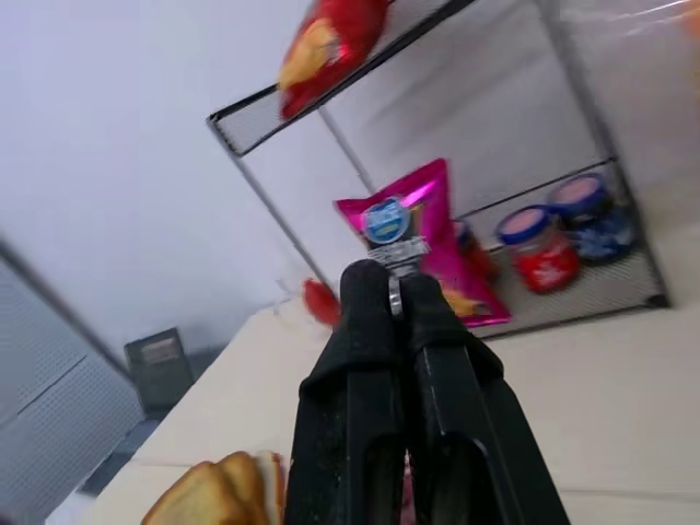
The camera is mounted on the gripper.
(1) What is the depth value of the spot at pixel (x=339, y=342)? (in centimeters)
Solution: That's 7.0 centimeters.
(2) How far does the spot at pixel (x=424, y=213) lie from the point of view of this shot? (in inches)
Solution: Looks like 17.3 inches.
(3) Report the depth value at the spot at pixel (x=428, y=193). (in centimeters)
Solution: It's roughly 43.9 centimeters from the lens.
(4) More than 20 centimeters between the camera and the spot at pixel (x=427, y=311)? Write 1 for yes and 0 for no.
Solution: 0
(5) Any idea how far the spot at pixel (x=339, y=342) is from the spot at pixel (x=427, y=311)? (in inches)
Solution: Looks like 0.7 inches.
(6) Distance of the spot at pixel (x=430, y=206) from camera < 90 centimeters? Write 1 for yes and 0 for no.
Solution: 1
